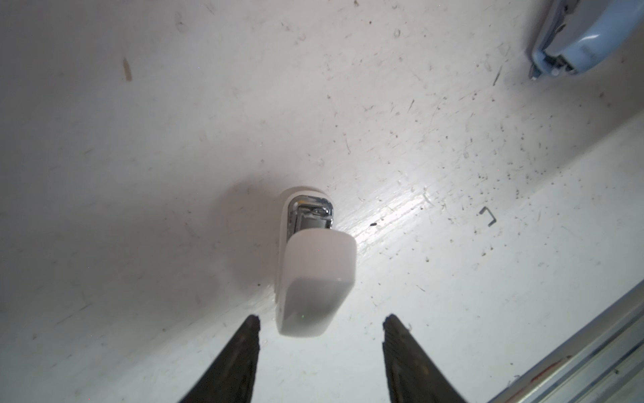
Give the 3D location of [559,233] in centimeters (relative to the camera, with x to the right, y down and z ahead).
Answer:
(17.1, 2.5, 16.2)

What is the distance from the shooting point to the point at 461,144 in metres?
0.133

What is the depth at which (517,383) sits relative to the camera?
0.178 metres

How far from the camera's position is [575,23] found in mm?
115

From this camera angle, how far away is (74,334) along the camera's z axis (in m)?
0.106

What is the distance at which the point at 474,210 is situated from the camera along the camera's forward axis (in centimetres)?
14.3

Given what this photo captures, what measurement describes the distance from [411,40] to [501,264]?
0.479 feet

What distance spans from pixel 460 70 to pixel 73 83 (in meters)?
0.182

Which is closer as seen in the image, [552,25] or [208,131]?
[208,131]

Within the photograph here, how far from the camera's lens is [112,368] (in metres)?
0.113

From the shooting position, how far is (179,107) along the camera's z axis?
0.330ft

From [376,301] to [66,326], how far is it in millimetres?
156

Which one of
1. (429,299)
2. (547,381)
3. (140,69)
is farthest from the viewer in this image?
(547,381)

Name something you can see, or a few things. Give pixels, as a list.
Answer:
- open white stapler (317, 272)

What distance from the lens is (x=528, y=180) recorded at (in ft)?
0.487

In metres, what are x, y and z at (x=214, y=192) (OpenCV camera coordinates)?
(-0.051, -0.002, 0.109)

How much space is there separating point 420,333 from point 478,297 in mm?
47

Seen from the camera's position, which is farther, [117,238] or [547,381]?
[547,381]
